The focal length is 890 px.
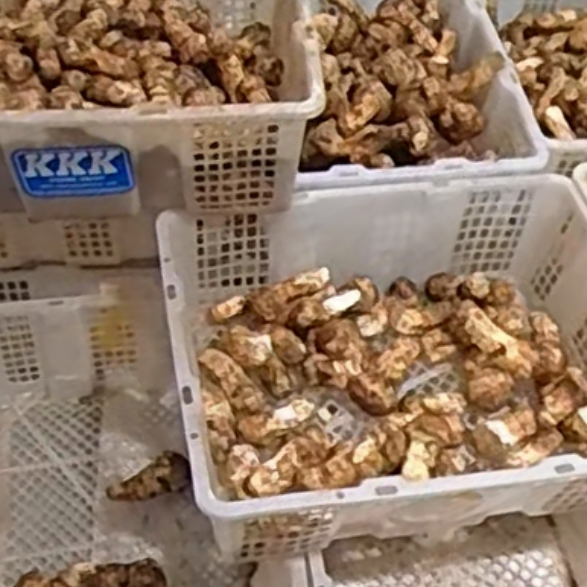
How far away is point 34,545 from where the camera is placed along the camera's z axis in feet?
3.466

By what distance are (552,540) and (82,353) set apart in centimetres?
62.7

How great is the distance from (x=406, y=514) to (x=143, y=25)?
0.577m

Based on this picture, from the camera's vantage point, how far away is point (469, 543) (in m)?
1.087

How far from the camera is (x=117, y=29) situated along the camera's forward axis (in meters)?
0.953

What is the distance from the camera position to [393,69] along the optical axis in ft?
3.723

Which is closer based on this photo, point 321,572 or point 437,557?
point 321,572

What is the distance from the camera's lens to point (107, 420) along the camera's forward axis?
1.174 m

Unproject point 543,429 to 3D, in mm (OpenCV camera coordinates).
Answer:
(267, 145, 961)

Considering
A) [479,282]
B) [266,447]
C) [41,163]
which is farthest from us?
[479,282]

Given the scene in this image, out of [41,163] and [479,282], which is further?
[479,282]

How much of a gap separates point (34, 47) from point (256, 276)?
1.183 feet

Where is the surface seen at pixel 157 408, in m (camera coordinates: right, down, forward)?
(-0.179, 0.150, 1.172)

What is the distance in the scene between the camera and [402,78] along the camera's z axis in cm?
115.1

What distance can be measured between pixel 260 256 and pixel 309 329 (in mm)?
102

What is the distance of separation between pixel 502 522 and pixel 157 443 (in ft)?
1.450

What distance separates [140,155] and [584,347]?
0.538 metres

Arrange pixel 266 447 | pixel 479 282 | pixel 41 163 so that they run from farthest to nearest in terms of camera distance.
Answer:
pixel 479 282 → pixel 266 447 → pixel 41 163

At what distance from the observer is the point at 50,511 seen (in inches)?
42.52

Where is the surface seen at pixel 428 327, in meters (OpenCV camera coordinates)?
(0.155, 0.039, 1.029)

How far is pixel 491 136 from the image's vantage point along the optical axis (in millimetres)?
1195

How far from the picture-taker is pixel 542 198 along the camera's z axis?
103.2 centimetres

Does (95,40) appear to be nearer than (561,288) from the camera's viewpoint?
Yes
